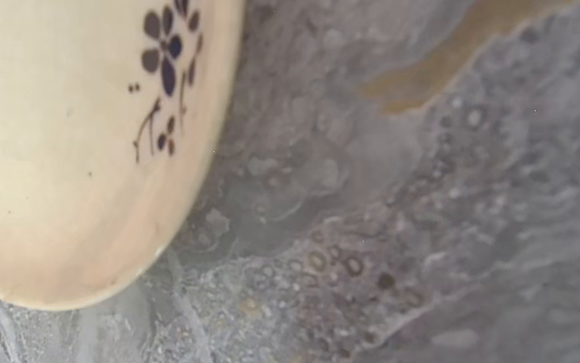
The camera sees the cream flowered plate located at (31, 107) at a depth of 10.2cm.
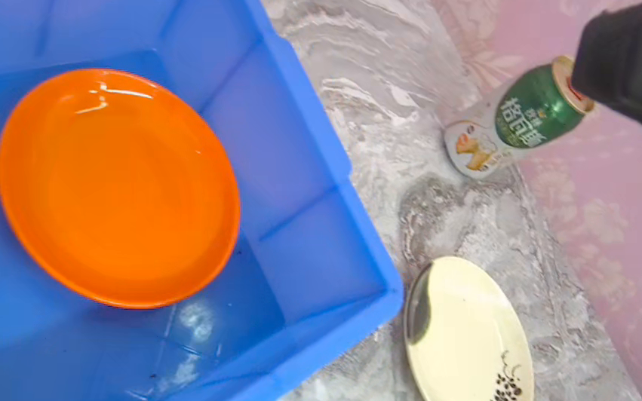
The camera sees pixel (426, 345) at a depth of 43.9cm.
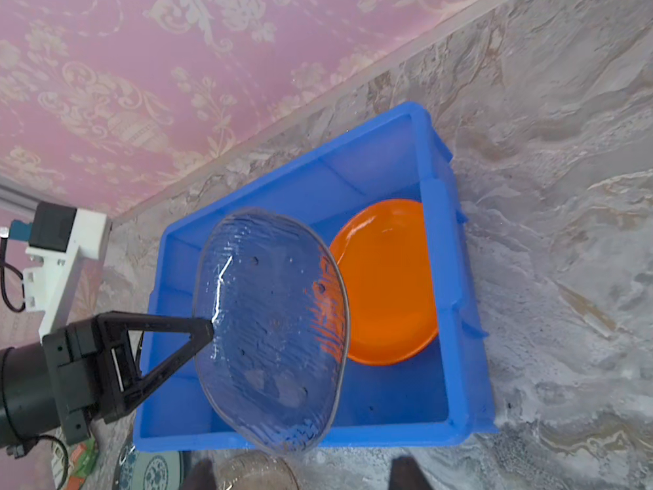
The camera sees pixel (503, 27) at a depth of 45.2cm.
